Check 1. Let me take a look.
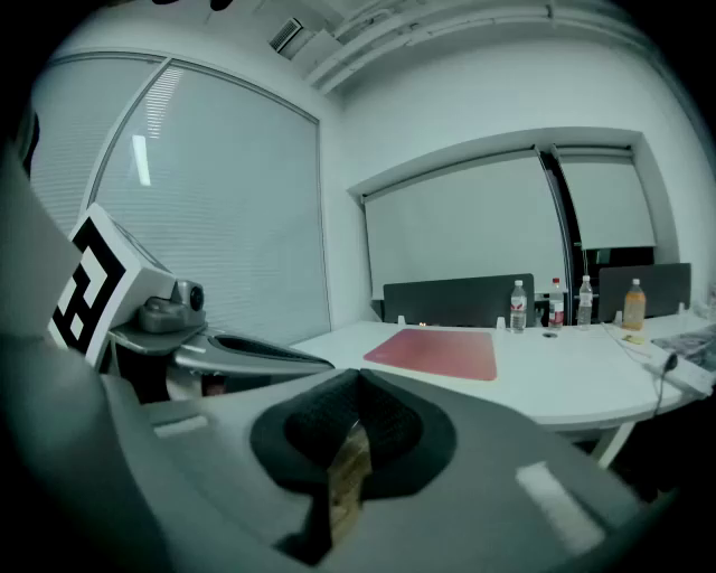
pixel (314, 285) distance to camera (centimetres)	100
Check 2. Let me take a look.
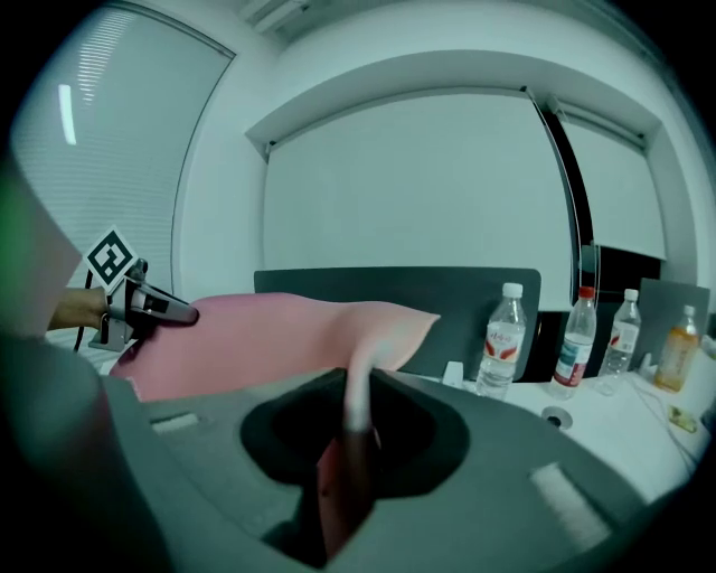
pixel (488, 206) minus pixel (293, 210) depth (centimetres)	-29
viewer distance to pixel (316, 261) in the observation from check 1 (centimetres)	101
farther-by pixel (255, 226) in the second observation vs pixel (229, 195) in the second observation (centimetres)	15
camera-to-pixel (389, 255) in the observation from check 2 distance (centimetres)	55
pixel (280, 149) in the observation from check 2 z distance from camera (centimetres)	72
